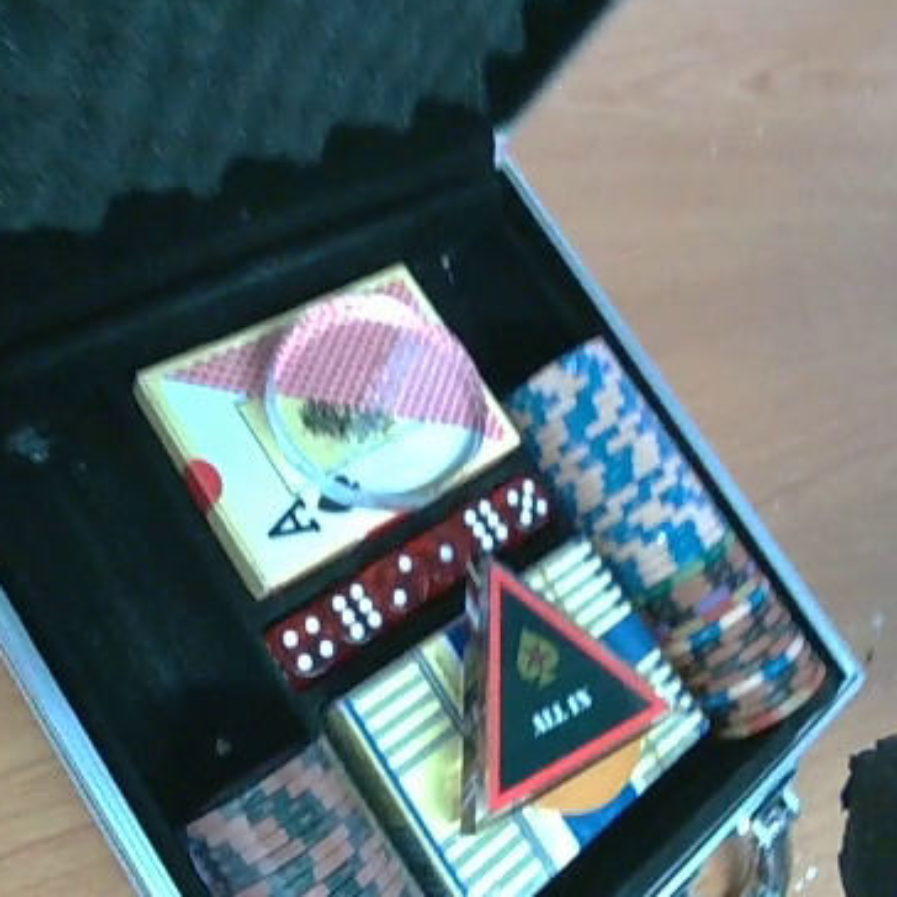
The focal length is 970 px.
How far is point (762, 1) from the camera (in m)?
0.477
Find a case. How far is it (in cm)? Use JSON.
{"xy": [112, 104], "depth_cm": 20.1}
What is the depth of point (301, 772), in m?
0.210
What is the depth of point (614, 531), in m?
0.279
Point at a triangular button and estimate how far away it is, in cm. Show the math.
Pixel: (555, 703)
Opposite edges: (470, 607), (573, 775)
Size in pixels = sqrt((573 - 470)^2 + (775 - 607)^2) = 197 px
Actual size: about 4.8 cm
Distance from the camera = focal length * actual size / size in pixels = 970 * 4.8 / 197 = 23.6 cm
